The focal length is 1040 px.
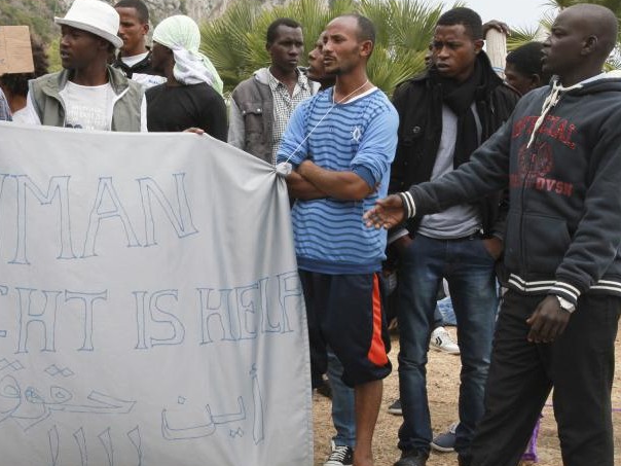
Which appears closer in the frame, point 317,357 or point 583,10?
point 583,10

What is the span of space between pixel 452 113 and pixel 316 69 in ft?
2.35

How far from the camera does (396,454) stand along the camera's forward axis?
5353 millimetres

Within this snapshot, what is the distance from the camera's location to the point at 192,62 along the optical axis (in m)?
5.56

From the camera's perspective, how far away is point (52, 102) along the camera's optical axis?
506cm

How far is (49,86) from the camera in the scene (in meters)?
5.07

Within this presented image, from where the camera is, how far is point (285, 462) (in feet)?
15.3

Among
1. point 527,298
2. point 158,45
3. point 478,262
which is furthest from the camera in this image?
point 158,45

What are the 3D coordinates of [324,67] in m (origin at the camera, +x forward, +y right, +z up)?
(4.69, 0.06, 0.74)

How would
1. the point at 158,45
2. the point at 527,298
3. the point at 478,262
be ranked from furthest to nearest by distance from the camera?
the point at 158,45 > the point at 478,262 > the point at 527,298

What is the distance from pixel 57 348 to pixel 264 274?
0.99 meters

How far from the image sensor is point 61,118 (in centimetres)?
504

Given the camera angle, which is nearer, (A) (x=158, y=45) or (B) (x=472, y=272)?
(B) (x=472, y=272)

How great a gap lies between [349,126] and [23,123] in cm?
145

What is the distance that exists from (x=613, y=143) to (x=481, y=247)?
110 centimetres

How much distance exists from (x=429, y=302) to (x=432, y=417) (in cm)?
147

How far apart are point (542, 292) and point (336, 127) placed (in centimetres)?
120

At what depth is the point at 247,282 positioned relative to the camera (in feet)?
15.4

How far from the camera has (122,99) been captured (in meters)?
5.14

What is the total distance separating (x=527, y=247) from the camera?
4.05 m

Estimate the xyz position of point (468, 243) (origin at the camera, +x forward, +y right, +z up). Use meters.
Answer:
(4.87, 0.72, -0.05)

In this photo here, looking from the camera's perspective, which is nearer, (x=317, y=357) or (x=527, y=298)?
(x=527, y=298)

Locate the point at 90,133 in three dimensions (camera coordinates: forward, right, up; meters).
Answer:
(4.58, -0.98, 0.45)
